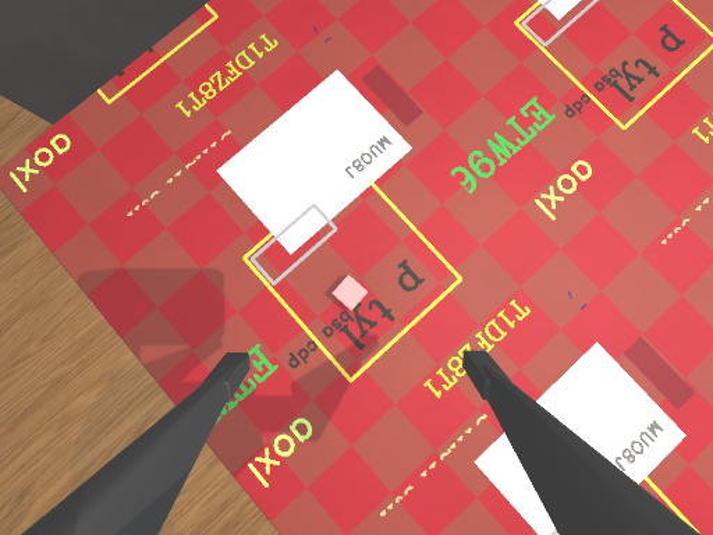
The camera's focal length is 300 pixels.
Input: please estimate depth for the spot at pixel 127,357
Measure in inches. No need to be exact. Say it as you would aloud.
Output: Thirty-eight inches
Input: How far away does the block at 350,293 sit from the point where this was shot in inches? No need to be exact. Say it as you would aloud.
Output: Nine inches
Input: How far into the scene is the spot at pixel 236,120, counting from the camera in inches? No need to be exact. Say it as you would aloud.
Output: Ten inches
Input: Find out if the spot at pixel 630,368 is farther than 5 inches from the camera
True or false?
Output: True
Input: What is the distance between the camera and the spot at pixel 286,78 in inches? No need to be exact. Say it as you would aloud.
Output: Ten inches
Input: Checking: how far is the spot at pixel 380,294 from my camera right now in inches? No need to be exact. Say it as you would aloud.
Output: Ten inches
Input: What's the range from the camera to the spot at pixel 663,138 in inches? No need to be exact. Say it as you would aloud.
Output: Ten inches
